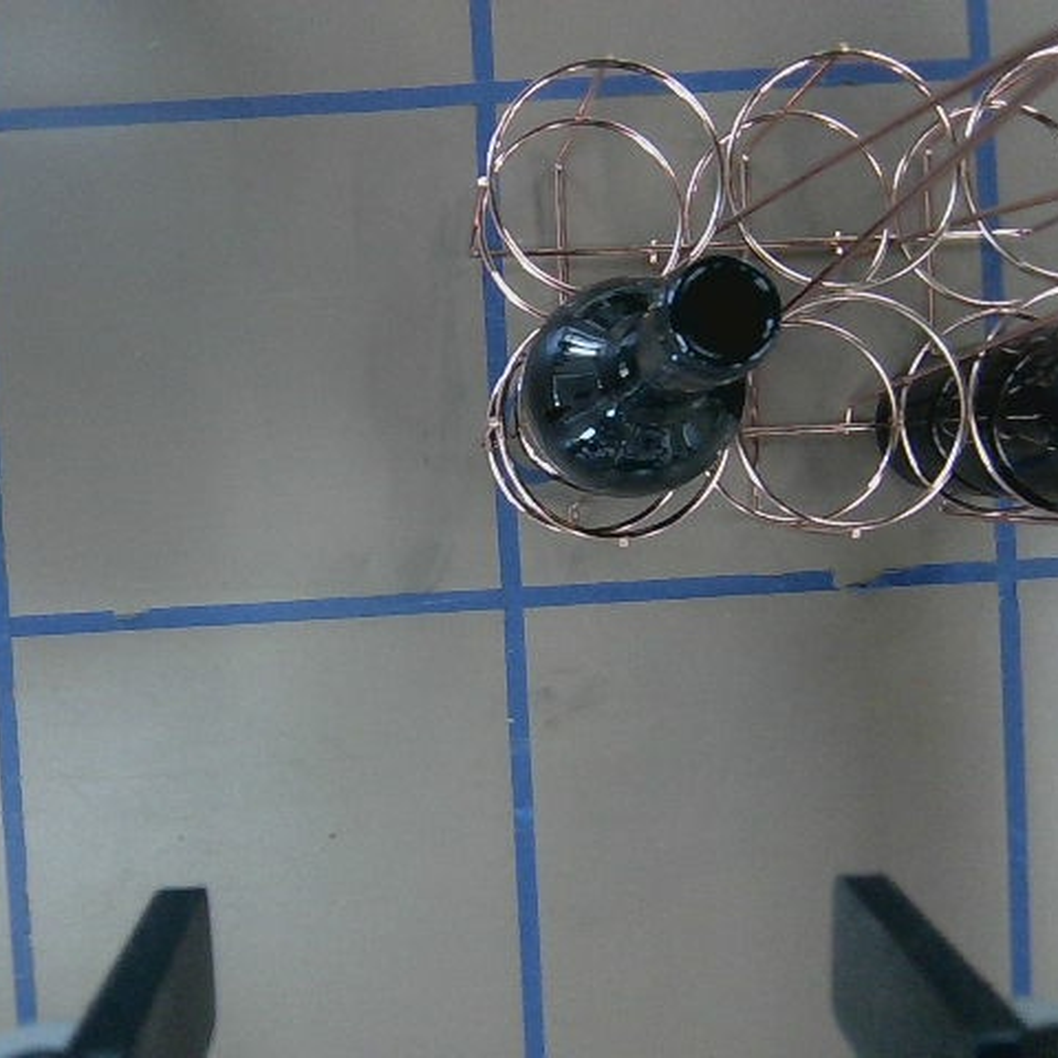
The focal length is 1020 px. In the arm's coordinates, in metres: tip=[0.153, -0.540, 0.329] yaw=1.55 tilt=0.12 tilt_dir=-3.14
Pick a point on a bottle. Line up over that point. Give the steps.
Bottle: at (633, 395)
Where the gripper would land: (470, 672)
Error right in the picture ~ 0.046 m
Error up in the picture ~ 0.102 m
Picture right, in the arm's axes = (cos(yaw), sin(yaw)) = (cos(1.55), sin(1.55)) = (0.021, 1.000)
Picture up, in the arm's axes = (-sin(yaw), cos(yaw)) = (-1.000, 0.021)
Move = error right * picture right + error up * picture up = 0.046 * (0.021, 1.000) + 0.102 * (-1.000, 0.021) = (-0.101, 0.048) m
Goal = tip + move = (0.153, -0.540) + (-0.101, 0.048) = (0.052, -0.492) m
Distance to move = sqrt((-0.101)**2 + 0.048**2) = 0.112 m
Lined up before moving (within 0.02 m)? 0.112 >= 0.02, so no
